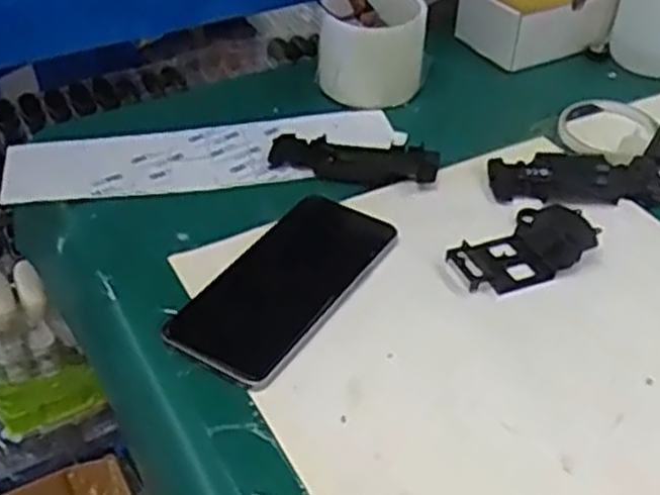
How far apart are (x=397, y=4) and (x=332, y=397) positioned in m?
0.36

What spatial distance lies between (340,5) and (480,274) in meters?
0.28

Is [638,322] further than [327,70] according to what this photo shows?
No

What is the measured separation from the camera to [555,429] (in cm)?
42.6

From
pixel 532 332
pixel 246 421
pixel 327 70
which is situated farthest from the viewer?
pixel 327 70

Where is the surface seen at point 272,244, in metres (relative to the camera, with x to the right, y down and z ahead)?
(-0.037, -0.002, 0.518)

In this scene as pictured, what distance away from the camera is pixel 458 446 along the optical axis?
1.379 ft

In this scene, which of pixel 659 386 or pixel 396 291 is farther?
pixel 396 291

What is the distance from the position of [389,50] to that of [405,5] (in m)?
0.06

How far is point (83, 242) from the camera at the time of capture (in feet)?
1.75

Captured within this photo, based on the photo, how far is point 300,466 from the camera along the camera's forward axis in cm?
40.1

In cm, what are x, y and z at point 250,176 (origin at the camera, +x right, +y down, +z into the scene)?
(-5.8, -5.2, 58.8)

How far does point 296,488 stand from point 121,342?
0.15 m

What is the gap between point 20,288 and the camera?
0.76m

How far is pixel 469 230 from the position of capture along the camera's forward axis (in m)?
0.54

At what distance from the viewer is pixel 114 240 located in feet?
1.72

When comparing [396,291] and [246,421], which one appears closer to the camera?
[246,421]

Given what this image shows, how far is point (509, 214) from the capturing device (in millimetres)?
556

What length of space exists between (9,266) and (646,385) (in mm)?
586

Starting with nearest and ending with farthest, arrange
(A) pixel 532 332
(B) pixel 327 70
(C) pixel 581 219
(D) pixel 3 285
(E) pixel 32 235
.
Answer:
(A) pixel 532 332 < (C) pixel 581 219 < (E) pixel 32 235 < (B) pixel 327 70 < (D) pixel 3 285

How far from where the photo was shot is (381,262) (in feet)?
1.69

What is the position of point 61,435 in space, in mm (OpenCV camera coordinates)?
(-284, 199, 851)

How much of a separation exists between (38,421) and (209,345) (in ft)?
1.47
